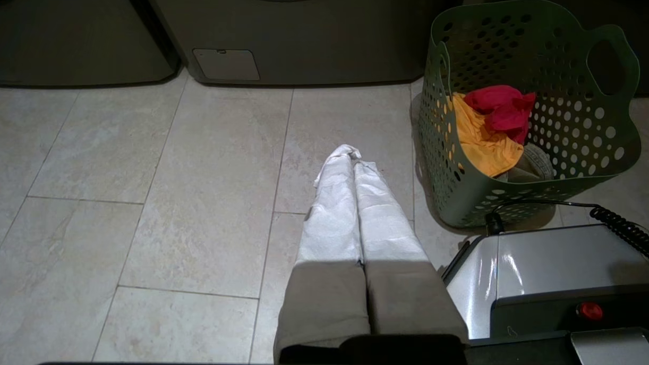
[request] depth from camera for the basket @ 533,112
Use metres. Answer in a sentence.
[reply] From where the picture was taken, the basket @ 533,112 is about 0.744 meters away.
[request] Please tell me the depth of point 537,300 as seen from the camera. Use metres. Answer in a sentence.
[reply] The distance from the camera to point 537,300 is 0.484 meters.
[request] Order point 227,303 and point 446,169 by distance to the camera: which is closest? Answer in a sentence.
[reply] The nearer to the camera, of point 227,303 and point 446,169, is point 446,169.
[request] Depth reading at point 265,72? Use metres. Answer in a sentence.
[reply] The distance between the camera and point 265,72 comes out to 0.916 meters.
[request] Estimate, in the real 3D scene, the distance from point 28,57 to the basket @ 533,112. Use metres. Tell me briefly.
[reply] Straight-line distance, point 28,57 to the basket @ 533,112: 1.274 meters.
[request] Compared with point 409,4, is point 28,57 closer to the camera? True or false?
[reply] False
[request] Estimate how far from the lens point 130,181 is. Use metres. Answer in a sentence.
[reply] In camera coordinates, point 130,181 has a depth of 0.874 meters.
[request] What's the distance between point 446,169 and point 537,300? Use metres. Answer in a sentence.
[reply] The Euclidean distance from point 446,169 to point 537,300 measures 0.253 meters.
